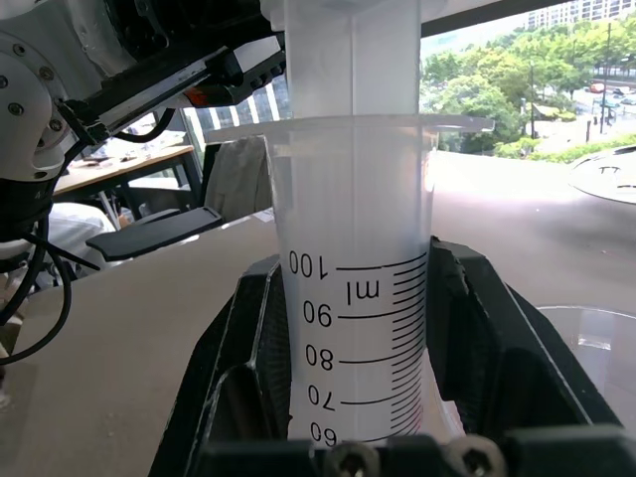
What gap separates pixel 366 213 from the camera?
7.6cm

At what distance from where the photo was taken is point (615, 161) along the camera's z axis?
1.587ft

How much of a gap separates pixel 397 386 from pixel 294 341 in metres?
0.025

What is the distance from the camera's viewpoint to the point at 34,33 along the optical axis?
163 millimetres

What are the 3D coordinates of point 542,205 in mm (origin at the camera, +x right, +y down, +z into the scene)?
(285, -42, 490)

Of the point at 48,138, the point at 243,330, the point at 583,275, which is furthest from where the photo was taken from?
the point at 583,275

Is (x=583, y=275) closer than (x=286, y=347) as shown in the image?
No

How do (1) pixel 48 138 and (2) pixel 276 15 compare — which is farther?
(1) pixel 48 138

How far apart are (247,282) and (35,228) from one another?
0.223 meters

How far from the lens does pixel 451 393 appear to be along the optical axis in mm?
80

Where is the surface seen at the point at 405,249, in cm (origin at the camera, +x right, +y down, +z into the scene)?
(1.8, 0.2, 7.9)

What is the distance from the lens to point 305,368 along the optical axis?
87 millimetres

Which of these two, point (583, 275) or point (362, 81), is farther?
point (583, 275)

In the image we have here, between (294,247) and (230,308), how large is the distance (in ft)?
0.060

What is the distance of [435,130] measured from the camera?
0.075 meters

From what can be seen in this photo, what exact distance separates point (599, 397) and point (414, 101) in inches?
2.35

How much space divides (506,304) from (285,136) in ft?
0.165

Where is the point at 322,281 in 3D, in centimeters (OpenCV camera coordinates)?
(0.1, 0.9, 7.9)

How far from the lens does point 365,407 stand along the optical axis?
88 millimetres

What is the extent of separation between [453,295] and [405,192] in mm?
22

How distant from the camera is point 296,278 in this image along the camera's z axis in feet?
0.270

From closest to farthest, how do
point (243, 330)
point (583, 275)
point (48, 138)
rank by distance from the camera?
point (243, 330) < point (48, 138) < point (583, 275)

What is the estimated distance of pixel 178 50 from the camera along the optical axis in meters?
0.118
